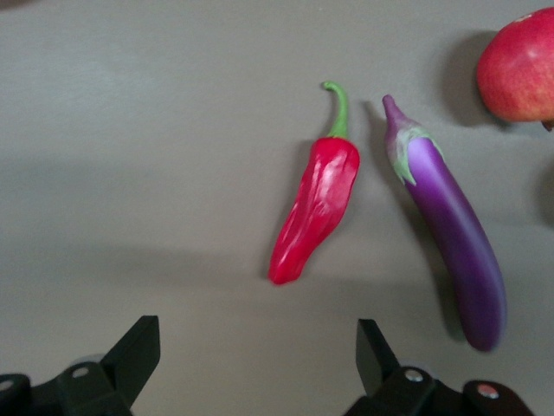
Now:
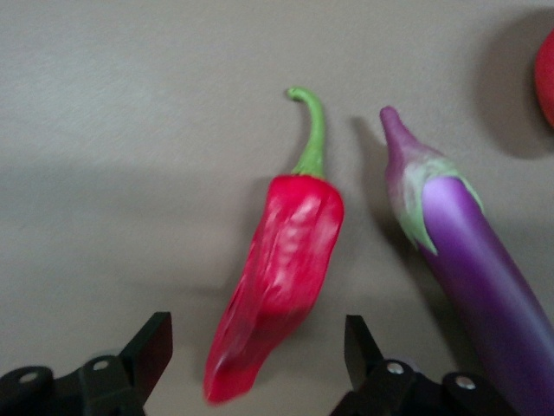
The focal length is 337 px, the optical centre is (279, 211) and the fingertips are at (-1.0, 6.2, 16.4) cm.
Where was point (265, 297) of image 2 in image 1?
[314, 211]
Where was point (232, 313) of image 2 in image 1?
[289, 226]
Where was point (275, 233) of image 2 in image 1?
[320, 173]
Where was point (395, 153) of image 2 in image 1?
[391, 124]
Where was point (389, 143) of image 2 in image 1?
[387, 118]
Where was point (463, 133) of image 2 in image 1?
[433, 111]
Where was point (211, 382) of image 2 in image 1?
[278, 267]
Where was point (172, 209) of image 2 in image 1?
[245, 161]
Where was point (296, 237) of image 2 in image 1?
[332, 175]
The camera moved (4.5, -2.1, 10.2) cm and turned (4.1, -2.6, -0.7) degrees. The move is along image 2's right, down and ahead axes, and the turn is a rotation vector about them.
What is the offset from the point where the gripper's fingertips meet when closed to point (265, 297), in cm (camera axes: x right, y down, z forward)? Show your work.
Same point in image 1: (314, 211)
Lens distortion: small
Without the rotation = (314, 211) rotated by (-4.1, 2.6, 0.7) degrees = (330, 236)
Shift in x = 330 - 265 = 65 px
Pixels from centre = 330 - 279 = 51 px
Depth = (focal length × move right - pixels from centre × move ahead) / shift = (337 × 4.5 - 51 × 10.2) / 65 = (1516.5 - 520.2) / 65 = 996.3 / 65 = 15.3 cm
Right of the camera = (x - centre x) × depth / focal length = (265 - 279) × 15.3 / 337 = -0.6 cm
Down from the camera = (y - centre y) × depth / focal length = (297 - 211) × 15.3 / 337 = 3.9 cm
Offset = (right, down, depth) - fingertips = (-0.6, 3.9, 15.3) - (-1.0, 6.2, 16.4) = (0.4, -2.3, -1.1) cm
Would closing now pinch that exact spot? no
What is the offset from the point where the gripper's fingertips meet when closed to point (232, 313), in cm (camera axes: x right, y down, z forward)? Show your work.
Same point in image 1: (289, 226)
Lens distortion: small
Without the rotation = (289, 226) rotated by (-4.1, 2.6, 0.7) degrees = (304, 251)
Shift in x = 304 - 232 = 72 px
Pixels from centre = 304 - 279 = 25 px
Depth = (focal length × move right - pixels from centre × move ahead) / shift = (337 × 4.5 - 25 × 10.2) / 72 = (1516.5 - 255) / 72 = 1261.5 / 72 = 17.5 cm
Right of the camera = (x - centre x) × depth / focal length = (232 - 279) × 17.5 / 337 = -2.4 cm
Down from the camera = (y - centre y) × depth / focal length = (313 - 211) × 17.5 / 337 = 5.3 cm
Offset = (right, down, depth) - fingertips = (-2.4, 5.3, 17.5) - (-1.0, 6.2, 16.4) = (-1.4, -0.9, 1.1) cm
Would closing now pinch that exact spot? maybe
